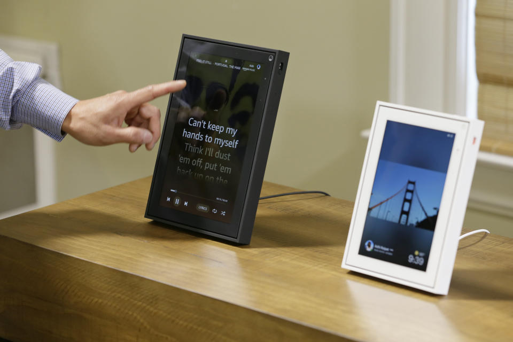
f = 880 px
Of the two, the black smart display seen at (x=217, y=137) and the black power cable seen at (x=293, y=193), which is closest to the camera? Answer in JSON. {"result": "black smart display"}
Estimate the shirt cuff seen at (x=45, y=108)'s real width, not how big it looks in the image. In centimetres, please. A rough figure will do. Answer in JSON. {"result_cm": 8}
How long is the black smart display seen at (x=217, y=137), measured along its longest visible side in centimetres? A rough figure will do. Answer in JSON. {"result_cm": 25}
Find the distance between the white power cable seen at (x=474, y=233) and the camera. In centimetres, please. A rough figure will do. Answer in JSON. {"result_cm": 121}
What is the distance between the white power cable seen at (x=474, y=233) and the black smart display seen at (x=217, y=137), measured point to point in centimetres? A rough figure will do. Answer in JSON. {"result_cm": 38}
